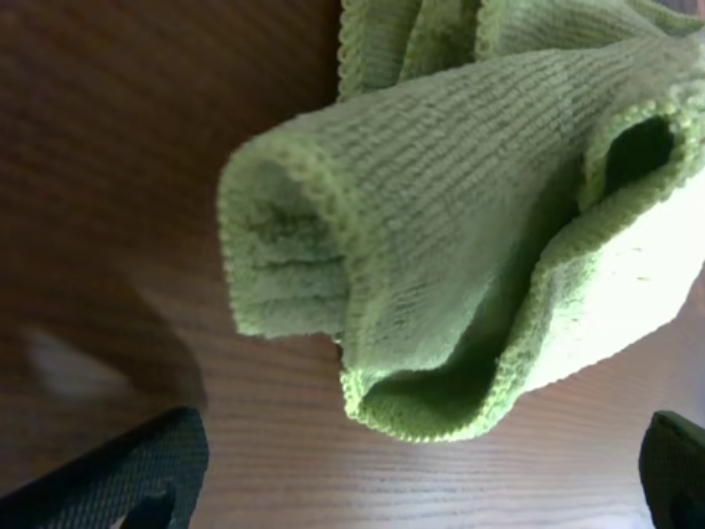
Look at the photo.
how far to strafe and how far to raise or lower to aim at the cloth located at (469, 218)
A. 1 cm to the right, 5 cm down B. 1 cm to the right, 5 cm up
B
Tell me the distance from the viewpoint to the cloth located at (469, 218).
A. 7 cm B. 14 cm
A
